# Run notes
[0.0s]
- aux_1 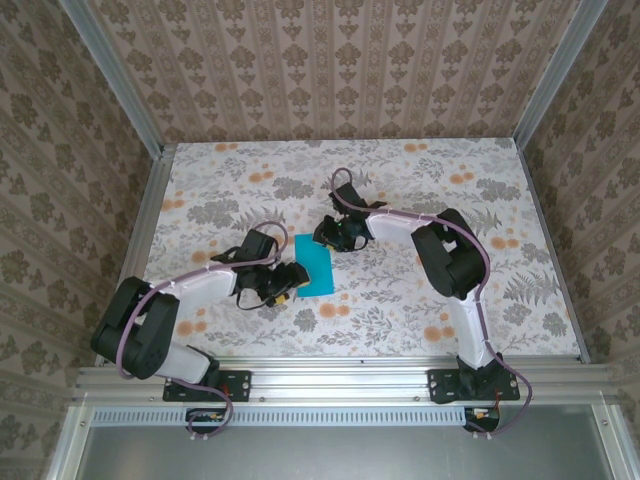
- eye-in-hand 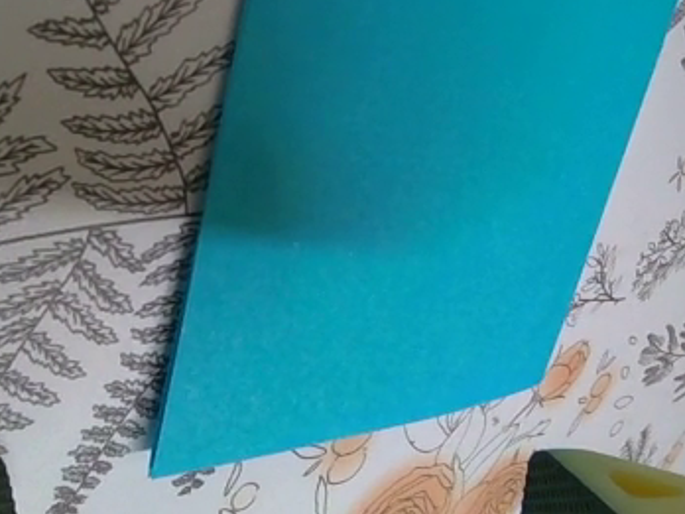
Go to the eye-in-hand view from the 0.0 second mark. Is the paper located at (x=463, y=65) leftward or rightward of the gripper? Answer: Going by the photo, right.
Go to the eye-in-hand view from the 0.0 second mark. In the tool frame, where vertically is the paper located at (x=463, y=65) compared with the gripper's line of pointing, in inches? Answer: Moving 1.6 inches up aligns it.
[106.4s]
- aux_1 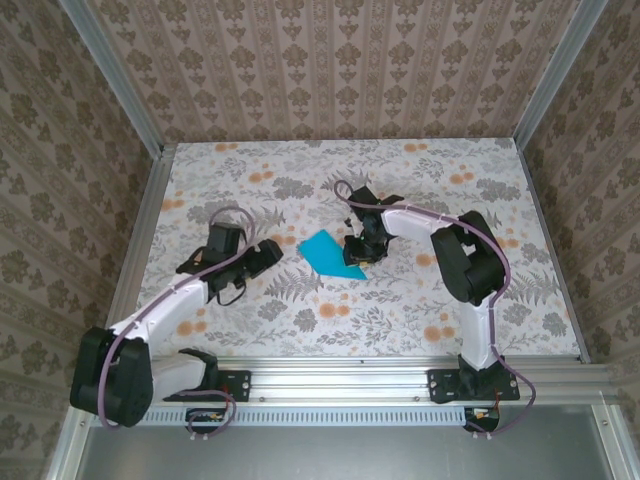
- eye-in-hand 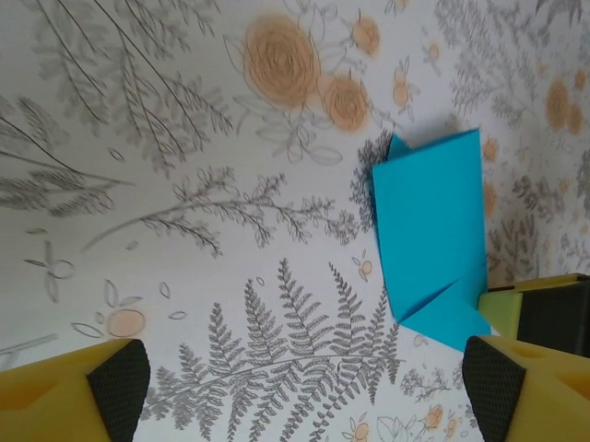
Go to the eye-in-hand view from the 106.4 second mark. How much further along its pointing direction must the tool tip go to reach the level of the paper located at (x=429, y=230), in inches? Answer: Approx. 5.2 inches.
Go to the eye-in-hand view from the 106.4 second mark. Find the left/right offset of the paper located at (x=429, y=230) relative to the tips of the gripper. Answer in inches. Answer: It comes to 3.2 inches right.
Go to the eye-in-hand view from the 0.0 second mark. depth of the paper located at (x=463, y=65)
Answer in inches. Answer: Its depth is about 4.6 inches.
